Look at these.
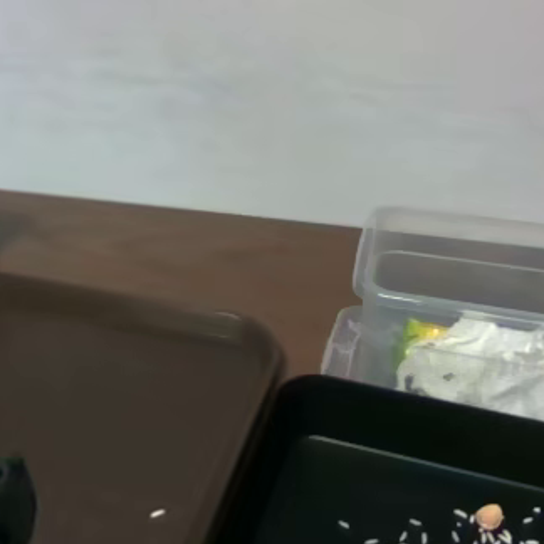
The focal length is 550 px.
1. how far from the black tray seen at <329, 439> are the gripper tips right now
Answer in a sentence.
The gap between the jaw tips and the black tray seen at <329, 439> is about 24 centimeters.
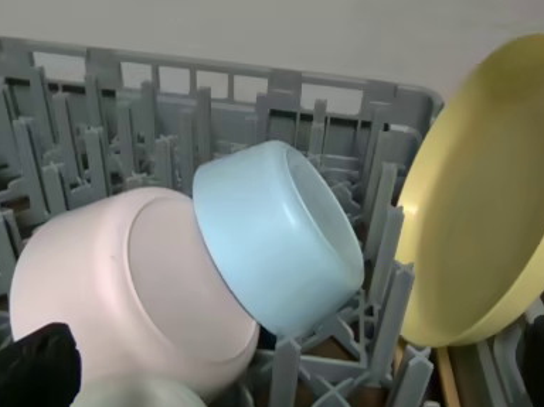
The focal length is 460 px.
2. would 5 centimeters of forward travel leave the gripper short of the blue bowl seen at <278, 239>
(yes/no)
yes
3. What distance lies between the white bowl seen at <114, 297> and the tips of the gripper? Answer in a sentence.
The white bowl seen at <114, 297> is located 10 centimeters from the end effector's fingertips.
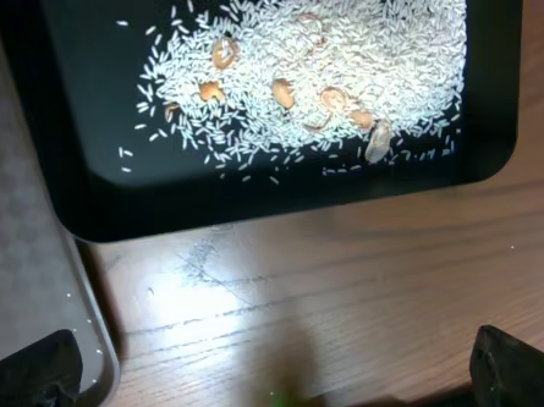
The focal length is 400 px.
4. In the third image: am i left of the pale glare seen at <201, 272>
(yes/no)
no
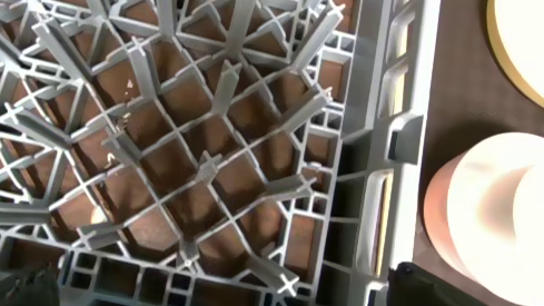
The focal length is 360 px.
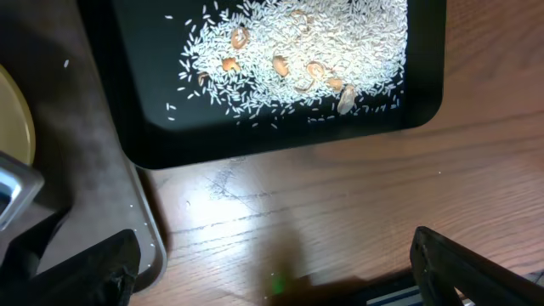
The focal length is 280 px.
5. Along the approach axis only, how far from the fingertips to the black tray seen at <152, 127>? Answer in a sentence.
Counting only the direction the gripper points, the black tray seen at <152, 127> is ahead of the jaw tips by 17 centimeters.
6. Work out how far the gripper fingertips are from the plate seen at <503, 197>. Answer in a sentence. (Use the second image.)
The distance from the fingertips to the plate seen at <503, 197> is 21 centimeters.
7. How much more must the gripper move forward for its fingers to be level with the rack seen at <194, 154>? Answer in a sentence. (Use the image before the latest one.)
The gripper's remaining advance to be level with the rack seen at <194, 154> is 18 centimeters.
